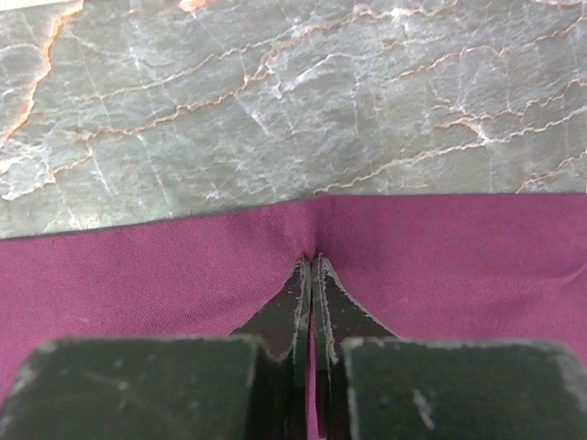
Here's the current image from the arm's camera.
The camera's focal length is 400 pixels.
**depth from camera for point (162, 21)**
13.8 centimetres

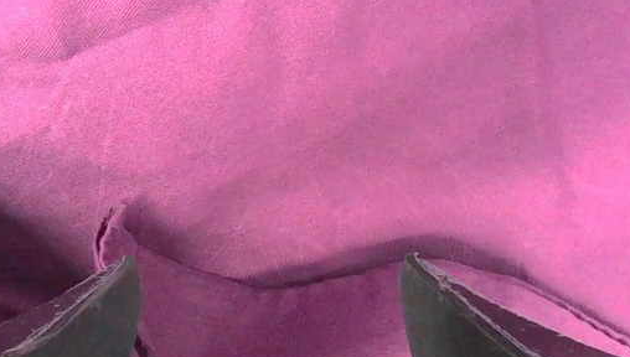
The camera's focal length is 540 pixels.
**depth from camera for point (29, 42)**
14.8 centimetres

